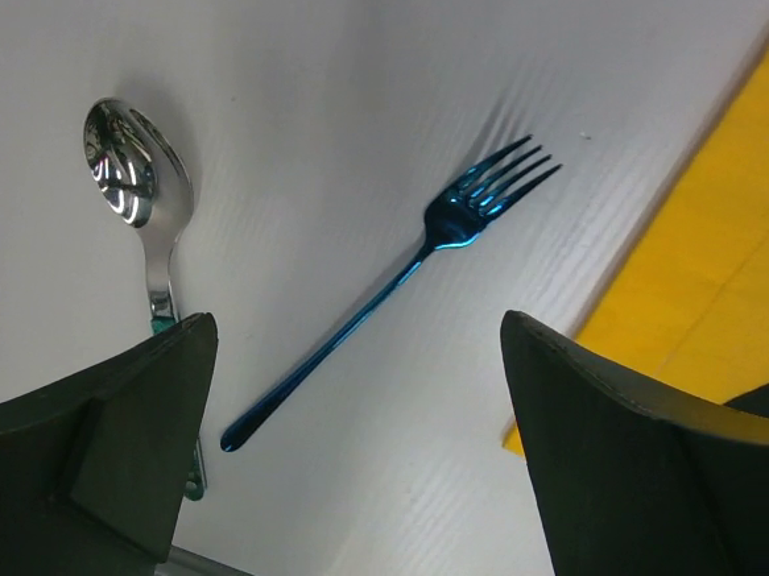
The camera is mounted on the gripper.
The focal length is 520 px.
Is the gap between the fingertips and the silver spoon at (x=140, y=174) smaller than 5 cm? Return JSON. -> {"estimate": false}
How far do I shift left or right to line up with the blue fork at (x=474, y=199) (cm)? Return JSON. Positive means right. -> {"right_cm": 4.7}
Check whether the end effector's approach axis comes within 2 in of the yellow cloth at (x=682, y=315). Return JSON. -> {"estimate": false}
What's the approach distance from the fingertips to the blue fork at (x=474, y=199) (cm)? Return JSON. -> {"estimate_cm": 7.2}
